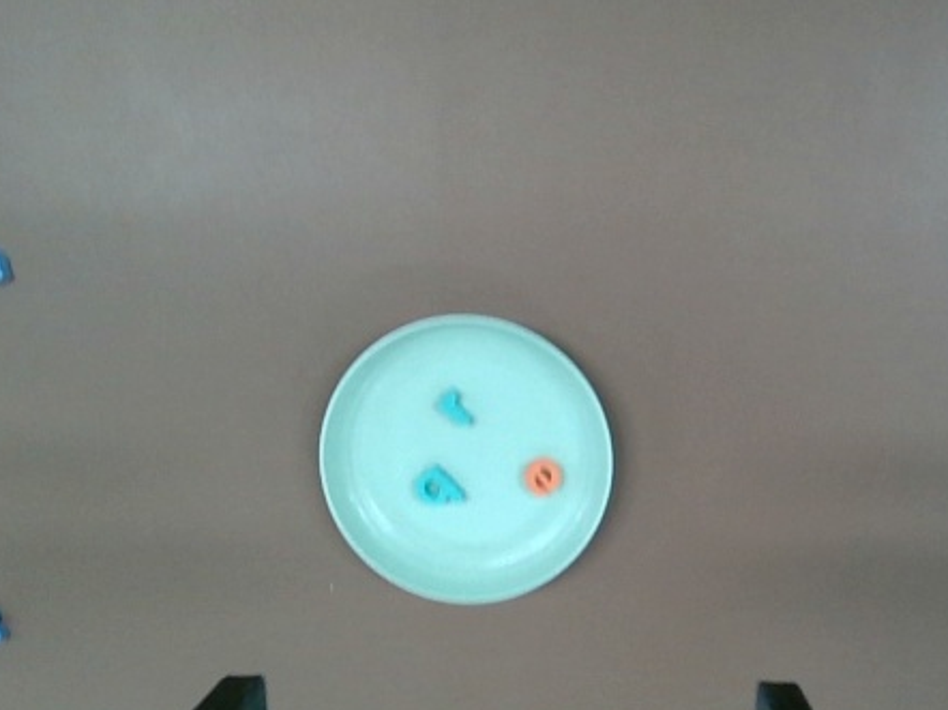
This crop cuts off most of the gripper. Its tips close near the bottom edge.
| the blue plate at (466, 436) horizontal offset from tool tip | left: 6.0 cm |
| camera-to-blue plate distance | 57.8 cm |
